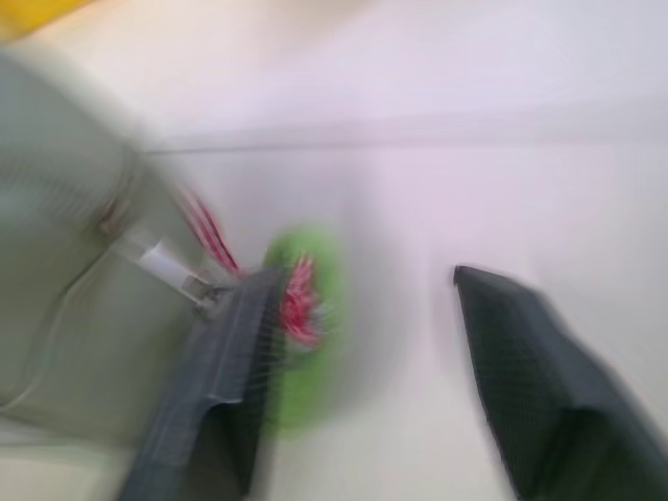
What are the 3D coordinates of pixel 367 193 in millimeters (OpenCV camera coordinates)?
(17, -25, 180)

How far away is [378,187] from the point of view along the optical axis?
0.181 meters

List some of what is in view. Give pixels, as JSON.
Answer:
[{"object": "keychain", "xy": [312, 325]}]

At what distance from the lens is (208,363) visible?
6.5cm

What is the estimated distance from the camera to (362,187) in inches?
7.20

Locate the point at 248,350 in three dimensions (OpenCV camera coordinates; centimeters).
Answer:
(-1.3, 1.6, 6.7)

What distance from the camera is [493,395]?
8.1 cm

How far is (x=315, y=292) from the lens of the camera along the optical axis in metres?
0.131

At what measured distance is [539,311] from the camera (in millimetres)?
74

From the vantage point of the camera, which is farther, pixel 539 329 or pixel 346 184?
pixel 346 184

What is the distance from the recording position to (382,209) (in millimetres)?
173

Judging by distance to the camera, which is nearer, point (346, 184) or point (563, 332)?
point (563, 332)

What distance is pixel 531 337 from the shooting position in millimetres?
69
